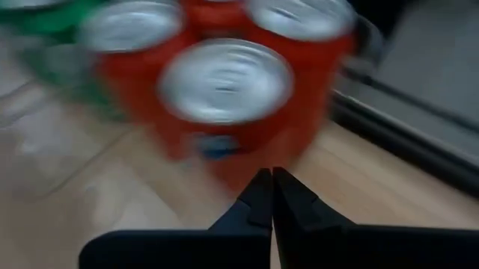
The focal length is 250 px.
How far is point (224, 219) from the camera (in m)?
0.063
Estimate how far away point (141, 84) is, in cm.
14.1
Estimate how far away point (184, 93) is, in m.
0.110
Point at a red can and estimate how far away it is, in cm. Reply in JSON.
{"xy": [218, 19], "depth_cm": 14.5}
